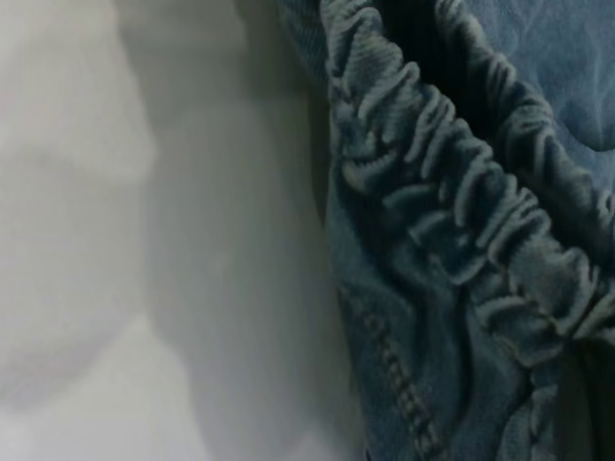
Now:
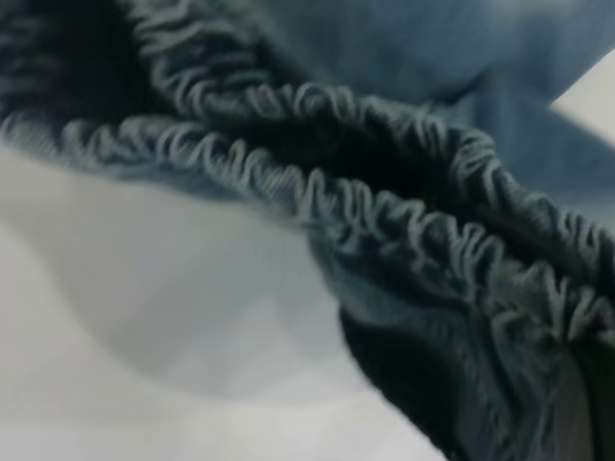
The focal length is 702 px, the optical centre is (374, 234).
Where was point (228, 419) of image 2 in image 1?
out of view
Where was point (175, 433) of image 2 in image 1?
out of view
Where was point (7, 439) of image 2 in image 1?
out of view
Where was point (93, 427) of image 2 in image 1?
out of view
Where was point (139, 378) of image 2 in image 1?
out of view
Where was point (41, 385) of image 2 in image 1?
out of view
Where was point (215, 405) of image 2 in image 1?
out of view
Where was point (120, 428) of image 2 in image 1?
out of view
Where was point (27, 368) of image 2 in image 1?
out of view
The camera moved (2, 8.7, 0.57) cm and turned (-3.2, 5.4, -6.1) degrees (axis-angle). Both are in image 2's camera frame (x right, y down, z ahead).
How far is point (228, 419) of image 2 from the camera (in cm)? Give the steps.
Same point in image 1: out of view, so can't triangulate
Depth ≈ 34.2 cm
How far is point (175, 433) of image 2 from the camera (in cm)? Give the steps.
Same point in image 1: out of view, so can't triangulate
Depth ≈ 31.3 cm
